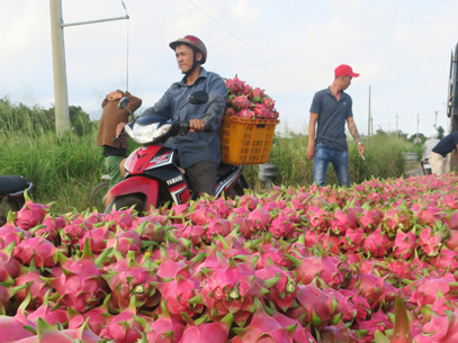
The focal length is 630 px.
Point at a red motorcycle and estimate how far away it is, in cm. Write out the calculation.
Location: (162, 167)
Opposite edges: (122, 169), (241, 167)
Size in the image = √((241 - 122)² + (169 - 167)²) = 119 px
Real size ≈ 93.8 cm
Depth = focal length · real size / size in the image = 630 · 93.8 / 119 = 496.6 cm
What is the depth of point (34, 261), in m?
2.324
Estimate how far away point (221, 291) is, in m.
1.947
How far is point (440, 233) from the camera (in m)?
2.636
